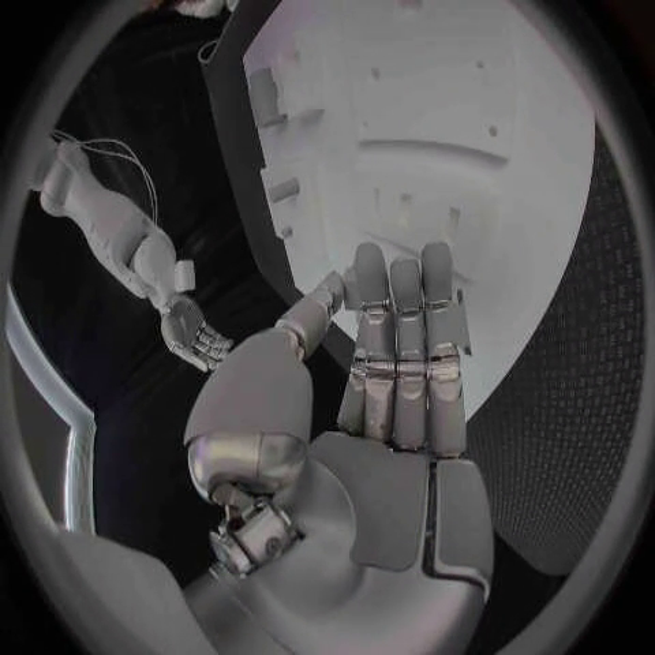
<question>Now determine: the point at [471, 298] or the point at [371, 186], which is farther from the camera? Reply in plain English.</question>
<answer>In terms of distance to the camera, between the point at [471, 298] and the point at [371, 186] the larger belongs to the point at [371, 186].</answer>
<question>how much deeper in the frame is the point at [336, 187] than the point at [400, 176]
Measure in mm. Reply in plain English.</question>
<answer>The range offset of the point at [336, 187] beyond the point at [400, 176] is 53 mm.</answer>
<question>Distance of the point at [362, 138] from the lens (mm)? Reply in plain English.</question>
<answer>In camera coordinates, the point at [362, 138] has a depth of 107 mm.</answer>
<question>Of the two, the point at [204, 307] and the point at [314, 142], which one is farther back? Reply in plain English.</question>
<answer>Between the point at [314, 142] and the point at [204, 307], the one that lies farther from the camera is the point at [204, 307].</answer>
